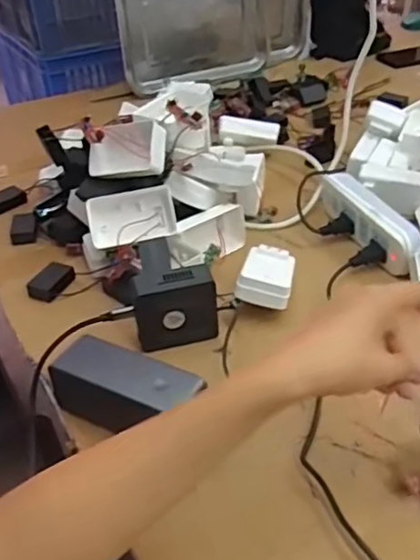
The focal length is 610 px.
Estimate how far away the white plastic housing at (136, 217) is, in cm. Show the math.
Edges: (88, 226), (174, 209)
Real size ≈ 9.4 cm
Apparent size = √((174 - 88)² + (226 - 209)²) = 88 px
Distance = focal length × real size / apparent size = 610 × 9.4 / 88 = 65.2 cm
